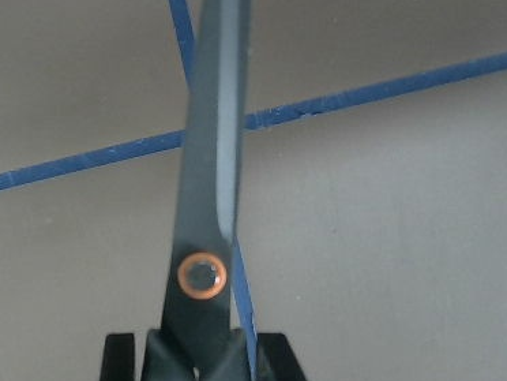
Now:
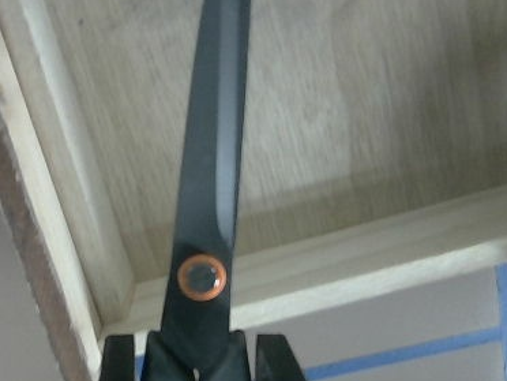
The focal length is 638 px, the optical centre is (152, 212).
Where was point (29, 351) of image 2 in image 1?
[68, 64]
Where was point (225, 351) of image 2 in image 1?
moved
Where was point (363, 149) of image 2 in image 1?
out of view
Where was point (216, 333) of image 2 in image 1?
moved
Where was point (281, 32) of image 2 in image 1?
out of view
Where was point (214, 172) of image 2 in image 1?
moved
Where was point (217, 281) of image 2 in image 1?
moved
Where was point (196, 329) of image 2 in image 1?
moved
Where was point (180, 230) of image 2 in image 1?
moved
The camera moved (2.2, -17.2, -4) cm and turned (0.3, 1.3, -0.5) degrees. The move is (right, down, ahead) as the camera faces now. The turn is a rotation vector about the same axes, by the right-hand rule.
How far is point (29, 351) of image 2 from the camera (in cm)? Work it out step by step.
Same point in image 1: (68, 64)
Lens distortion: small
Without the rotation = (68, 64) rotated by (-0.3, -1.3, 0.5) degrees = (55, 66)
Shift in y = 66 - 351 = -285 px
Pixels from centre = 66 - 212 = -146 px
Depth = (focal length · move down - pixels from centre · move ahead) / shift = (638 · (-17.2) - (-146) · (-4)) / (-285) = (-10973.6 - 584) / (-285) = -11557.6 / (-285) = 40.6 cm
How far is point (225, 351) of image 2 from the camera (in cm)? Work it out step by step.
Same point in image 1: it moved, so can't triangulate
Estimated depth ≈ 14.7 cm
